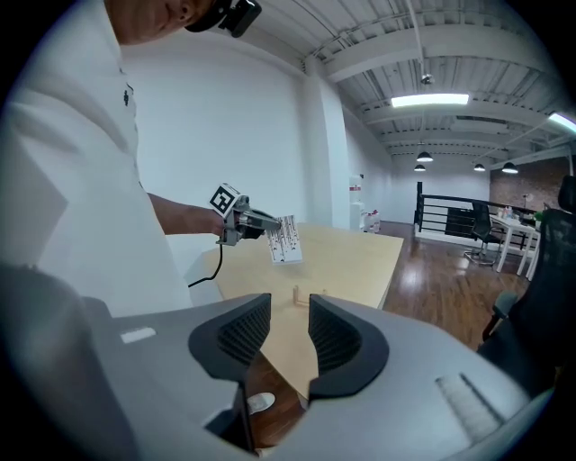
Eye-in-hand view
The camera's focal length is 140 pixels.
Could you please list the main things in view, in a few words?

Person, grippers, tables, office chairs, ceiling lights, railing

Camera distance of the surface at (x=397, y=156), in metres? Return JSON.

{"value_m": 4.00}

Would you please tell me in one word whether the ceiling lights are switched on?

Yes

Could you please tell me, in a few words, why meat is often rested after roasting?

To keep its juices in

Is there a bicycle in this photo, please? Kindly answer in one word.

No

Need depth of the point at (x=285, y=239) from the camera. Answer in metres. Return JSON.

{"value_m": 0.36}

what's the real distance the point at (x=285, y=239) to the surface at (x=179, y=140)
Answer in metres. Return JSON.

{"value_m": 0.97}

